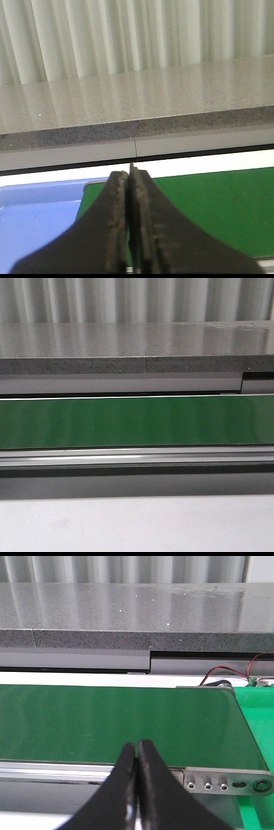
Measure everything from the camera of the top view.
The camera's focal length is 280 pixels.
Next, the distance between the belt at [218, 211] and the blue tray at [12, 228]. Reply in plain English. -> A straight line from the belt at [218, 211] to the blue tray at [12, 228] would be 30.8 centimeters long.
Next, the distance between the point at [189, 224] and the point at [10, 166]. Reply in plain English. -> A straight line from the point at [189, 224] to the point at [10, 166] would be 60.5 centimeters long.
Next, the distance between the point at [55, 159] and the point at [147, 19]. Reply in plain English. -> A straight line from the point at [55, 159] to the point at [147, 19] would be 67.3 centimeters long.
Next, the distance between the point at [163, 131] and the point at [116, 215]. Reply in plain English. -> A straight line from the point at [163, 131] to the point at [116, 215] would be 49.3 centimeters long.
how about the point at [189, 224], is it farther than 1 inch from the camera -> Yes
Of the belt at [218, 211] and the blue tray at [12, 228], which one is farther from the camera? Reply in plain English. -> Between the blue tray at [12, 228] and the belt at [218, 211], the greater distance from the camera belongs to the blue tray.
